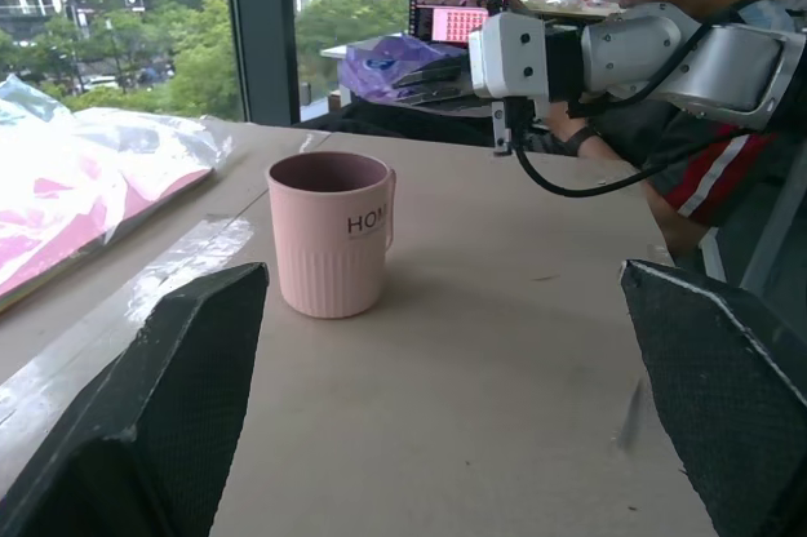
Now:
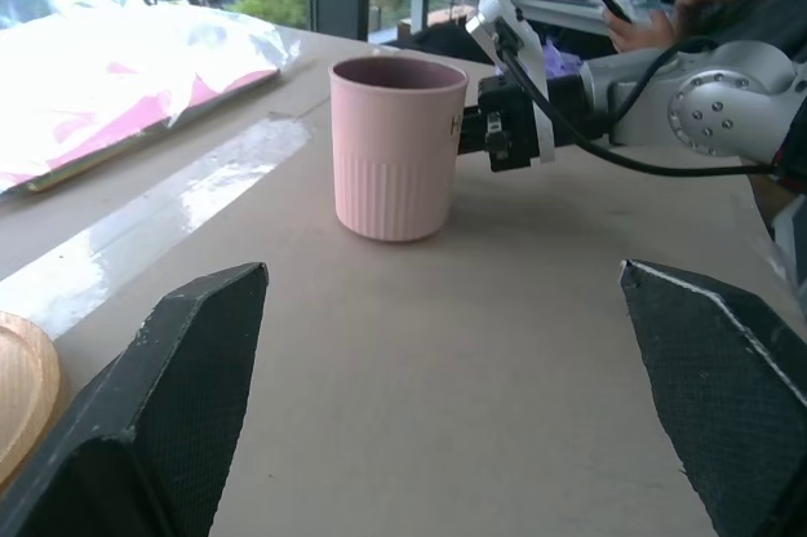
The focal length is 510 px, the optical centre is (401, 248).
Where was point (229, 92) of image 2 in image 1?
[164, 198]
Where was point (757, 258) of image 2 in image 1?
hidden
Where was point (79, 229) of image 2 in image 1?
[16, 367]
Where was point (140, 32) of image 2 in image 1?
[68, 144]
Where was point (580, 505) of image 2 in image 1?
out of view
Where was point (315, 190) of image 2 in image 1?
hidden
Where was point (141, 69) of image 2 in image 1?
[71, 183]
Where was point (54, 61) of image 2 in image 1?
out of view
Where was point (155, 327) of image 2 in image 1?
on the gripper
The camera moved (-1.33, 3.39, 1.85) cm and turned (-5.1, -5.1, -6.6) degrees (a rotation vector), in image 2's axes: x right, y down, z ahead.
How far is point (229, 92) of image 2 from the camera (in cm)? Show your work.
Match in image 1: (164, 198)
Lens distortion: small
Without the rotation = (164, 198) rotated by (5.1, 5.1, 6.6) degrees = (224, 130)
Disparity in y = 130 - 92 = 38 px
Pixels from centre = 130 - 248 = -118 px
Depth = (focal length * move down - pixels from centre * move ahead) / disparity = (510 * 3.39 - (-118) * 1.85) / 38 = (1728.9 - (-218.3)) / 38 = 1947.2 / 38 = 51.2 cm
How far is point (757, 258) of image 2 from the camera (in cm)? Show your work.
Match in image 1: hidden, so can't triangulate
Depth by eye ≈ 35.2 cm
